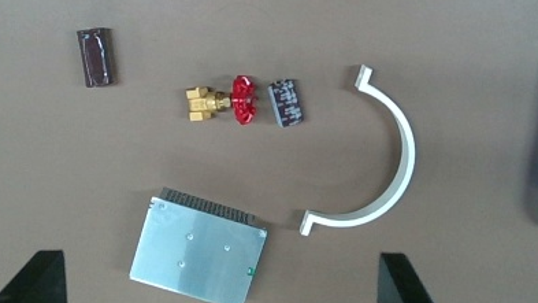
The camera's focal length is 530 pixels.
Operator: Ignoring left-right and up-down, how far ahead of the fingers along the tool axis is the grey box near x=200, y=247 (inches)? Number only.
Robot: 15.6
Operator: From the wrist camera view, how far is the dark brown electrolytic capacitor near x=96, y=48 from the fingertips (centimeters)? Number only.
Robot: 44.4
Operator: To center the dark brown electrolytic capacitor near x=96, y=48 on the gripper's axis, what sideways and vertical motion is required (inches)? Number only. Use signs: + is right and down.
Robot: [-6.3, -2.4]
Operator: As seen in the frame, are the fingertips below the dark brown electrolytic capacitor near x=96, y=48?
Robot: yes
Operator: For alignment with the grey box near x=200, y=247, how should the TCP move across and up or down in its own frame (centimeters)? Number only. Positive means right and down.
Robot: [-4.9, 15.3]
